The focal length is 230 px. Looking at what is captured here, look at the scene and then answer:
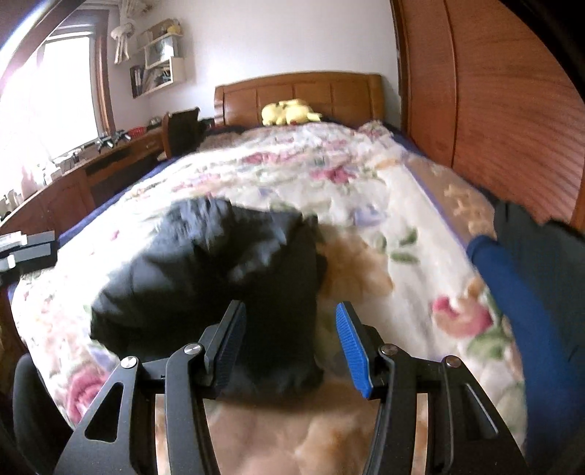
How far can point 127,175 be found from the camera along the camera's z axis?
1.297 m

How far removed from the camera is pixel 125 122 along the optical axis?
1.491 meters

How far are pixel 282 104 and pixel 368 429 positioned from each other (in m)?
1.788

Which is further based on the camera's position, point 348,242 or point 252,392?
point 348,242

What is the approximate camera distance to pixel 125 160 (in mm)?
1254

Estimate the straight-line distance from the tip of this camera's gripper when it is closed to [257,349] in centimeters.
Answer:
7.9

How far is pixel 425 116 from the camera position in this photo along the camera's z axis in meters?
0.828

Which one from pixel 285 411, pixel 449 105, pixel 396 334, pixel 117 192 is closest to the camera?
pixel 285 411

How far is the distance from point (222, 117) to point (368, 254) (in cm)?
176.5

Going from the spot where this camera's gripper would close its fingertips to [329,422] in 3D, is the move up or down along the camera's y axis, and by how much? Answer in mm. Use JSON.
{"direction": "down", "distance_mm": 115}

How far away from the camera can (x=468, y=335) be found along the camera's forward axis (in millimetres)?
183

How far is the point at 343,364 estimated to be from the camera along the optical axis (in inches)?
7.92

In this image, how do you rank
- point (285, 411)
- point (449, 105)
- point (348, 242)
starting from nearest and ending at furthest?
point (285, 411), point (348, 242), point (449, 105)

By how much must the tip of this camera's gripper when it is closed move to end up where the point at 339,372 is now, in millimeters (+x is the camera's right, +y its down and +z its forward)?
(48, 86, 64)

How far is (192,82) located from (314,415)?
226.4cm

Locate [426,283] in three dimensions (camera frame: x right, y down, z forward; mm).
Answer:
(196, 52, 277)

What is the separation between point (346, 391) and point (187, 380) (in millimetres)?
170

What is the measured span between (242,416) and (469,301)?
0.295m

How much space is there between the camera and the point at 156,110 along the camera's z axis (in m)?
1.605

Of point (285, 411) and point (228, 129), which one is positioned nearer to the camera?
point (285, 411)

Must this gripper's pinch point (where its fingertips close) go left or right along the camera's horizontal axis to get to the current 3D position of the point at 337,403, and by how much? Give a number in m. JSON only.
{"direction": "right", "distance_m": 0.042}

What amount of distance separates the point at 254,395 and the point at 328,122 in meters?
1.624

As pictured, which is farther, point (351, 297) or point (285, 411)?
point (351, 297)

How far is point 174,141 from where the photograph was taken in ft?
4.116

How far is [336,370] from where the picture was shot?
0.195m

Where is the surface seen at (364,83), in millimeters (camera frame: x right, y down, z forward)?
(592, -1290, 1346)

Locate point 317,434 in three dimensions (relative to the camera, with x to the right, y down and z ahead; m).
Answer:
(0.024, 0.158, 0.139)
